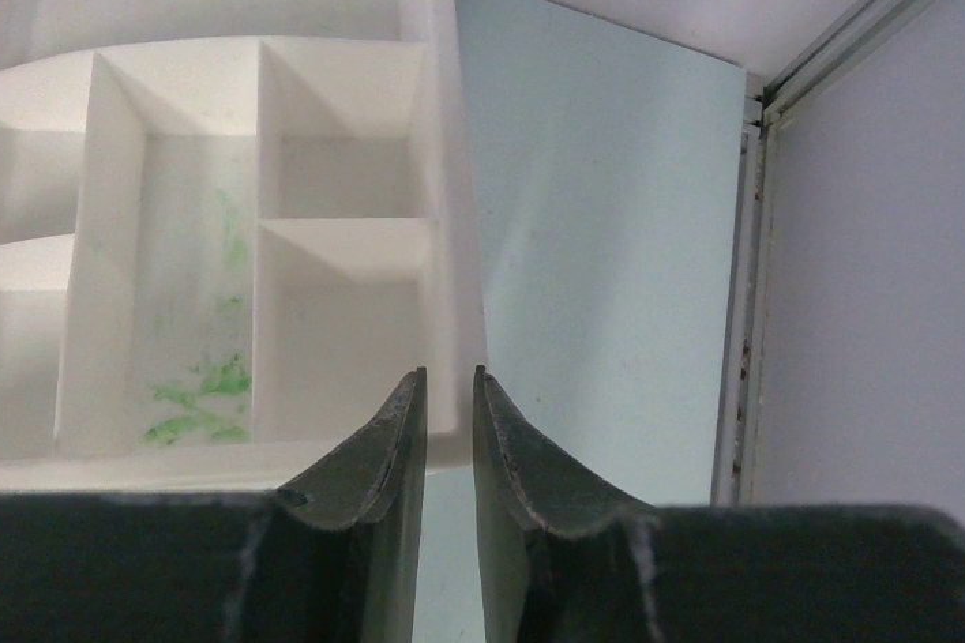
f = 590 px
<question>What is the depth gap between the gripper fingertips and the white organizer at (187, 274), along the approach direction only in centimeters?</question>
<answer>6.7</answer>
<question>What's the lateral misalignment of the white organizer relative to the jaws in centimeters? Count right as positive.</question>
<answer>-9.7</answer>
